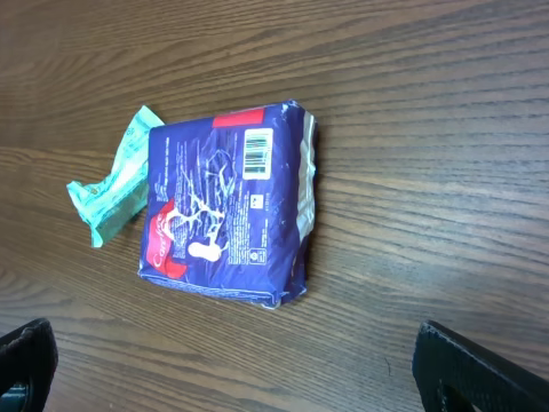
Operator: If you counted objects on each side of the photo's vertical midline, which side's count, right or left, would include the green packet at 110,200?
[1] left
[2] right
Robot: [1] left
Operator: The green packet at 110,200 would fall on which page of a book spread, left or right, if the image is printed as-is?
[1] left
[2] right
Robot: [1] left
